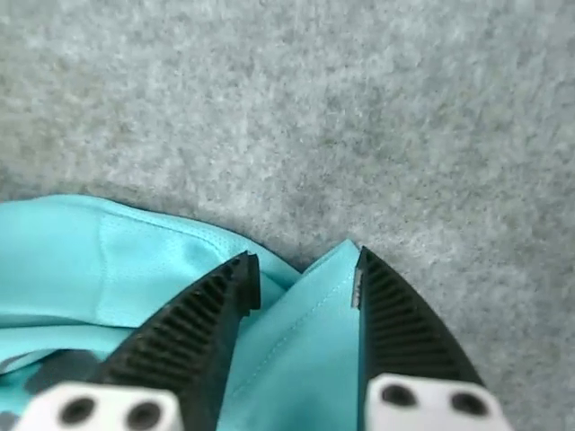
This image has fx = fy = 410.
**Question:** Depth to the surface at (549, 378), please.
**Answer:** Maybe 0.151 meters.

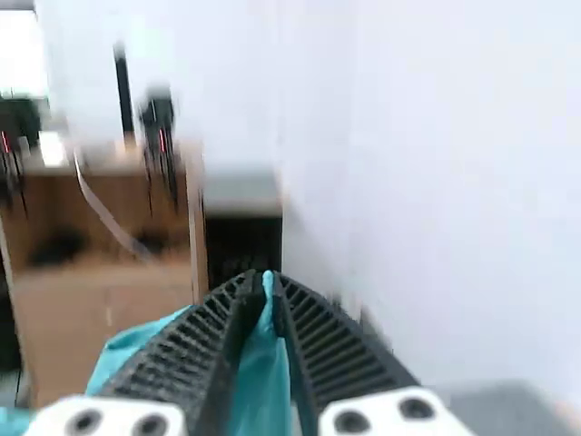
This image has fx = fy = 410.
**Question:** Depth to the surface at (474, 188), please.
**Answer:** Maybe 0.717 meters.

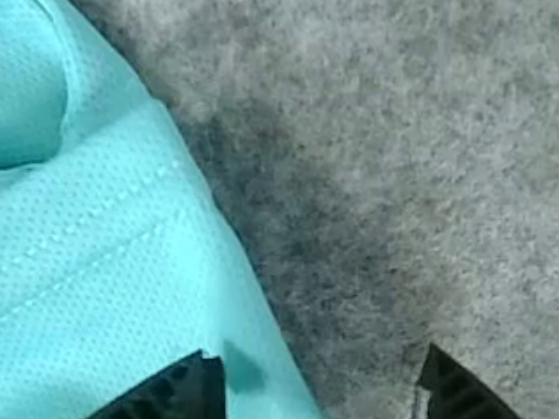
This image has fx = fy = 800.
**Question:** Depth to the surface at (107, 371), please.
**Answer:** Maybe 0.142 meters.

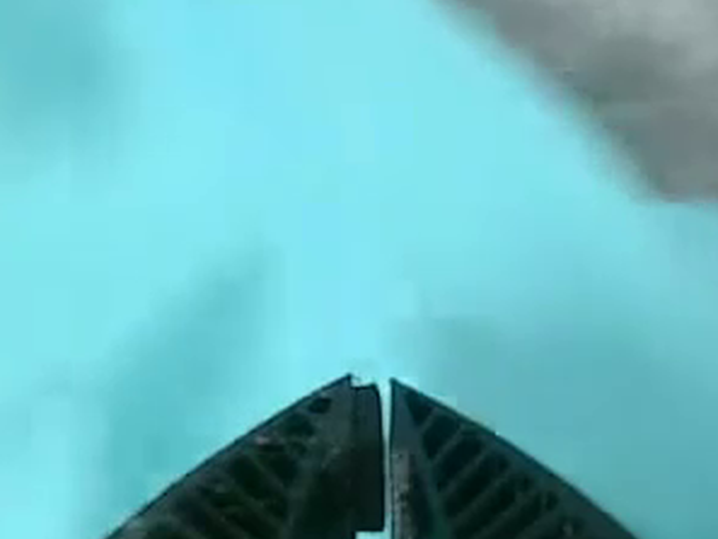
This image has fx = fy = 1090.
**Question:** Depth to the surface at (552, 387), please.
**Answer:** Maybe 0.153 meters.

